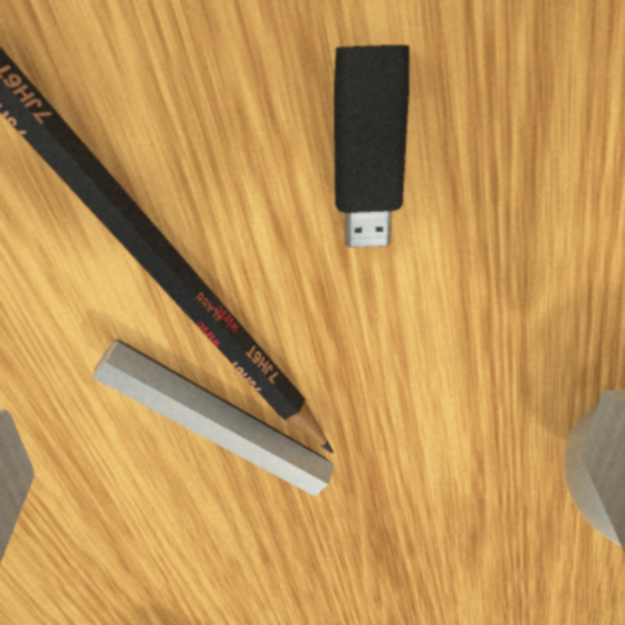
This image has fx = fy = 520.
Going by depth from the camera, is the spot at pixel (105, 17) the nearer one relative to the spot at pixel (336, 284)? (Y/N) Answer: Y
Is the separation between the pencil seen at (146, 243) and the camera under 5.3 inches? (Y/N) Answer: Y
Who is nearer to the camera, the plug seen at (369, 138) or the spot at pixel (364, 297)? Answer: The plug seen at (369, 138)
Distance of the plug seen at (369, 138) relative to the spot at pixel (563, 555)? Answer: Around 5 inches
